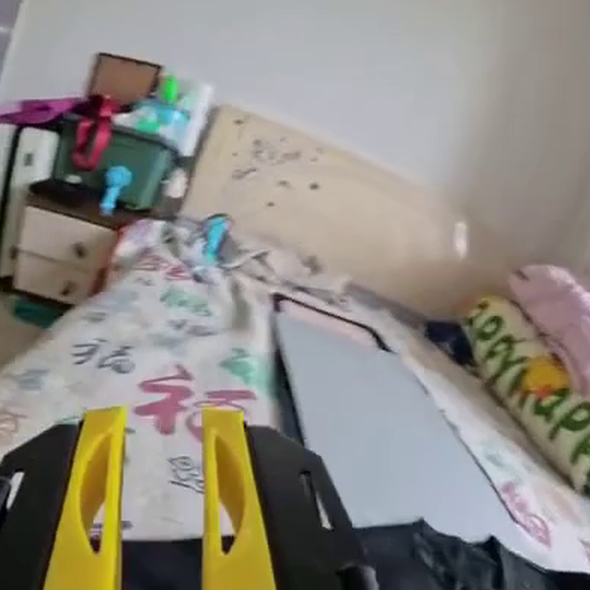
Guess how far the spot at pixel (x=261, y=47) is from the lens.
Approx. 249.3 cm.
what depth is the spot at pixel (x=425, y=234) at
Approx. 280.4 cm.
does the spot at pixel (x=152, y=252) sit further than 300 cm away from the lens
No.
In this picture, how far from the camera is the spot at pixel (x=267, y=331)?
Approx. 143.2 cm.
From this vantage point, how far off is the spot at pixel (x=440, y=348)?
Approx. 247.7 cm.
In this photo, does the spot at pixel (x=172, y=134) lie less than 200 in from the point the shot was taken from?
Yes.
